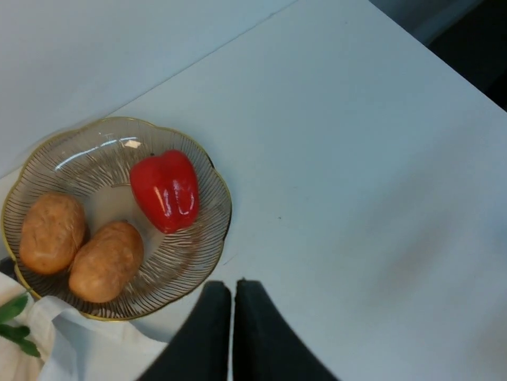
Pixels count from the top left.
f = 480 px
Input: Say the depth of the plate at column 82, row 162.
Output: 22.2 inches
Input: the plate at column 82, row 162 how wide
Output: 9.5 inches
